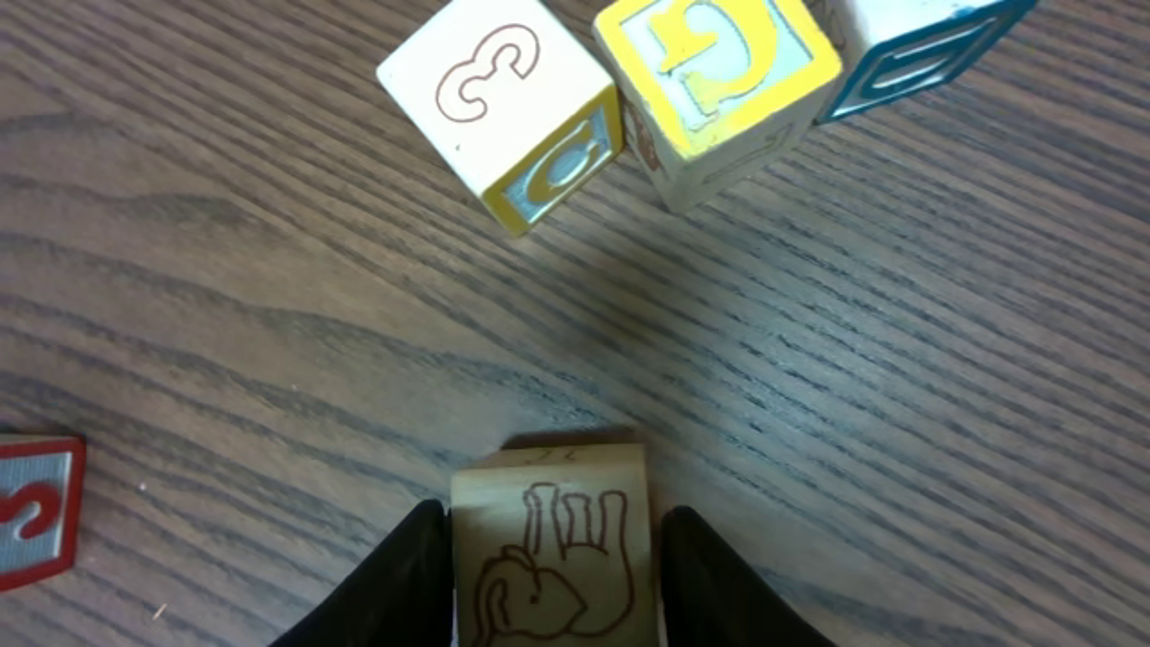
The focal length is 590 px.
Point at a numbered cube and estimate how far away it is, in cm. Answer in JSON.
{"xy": [493, 78], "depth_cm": 9.4}
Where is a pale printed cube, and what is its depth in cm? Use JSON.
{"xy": [908, 42], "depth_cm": 9.1}
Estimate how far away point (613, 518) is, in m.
0.084
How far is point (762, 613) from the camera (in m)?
0.061
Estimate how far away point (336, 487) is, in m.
0.123
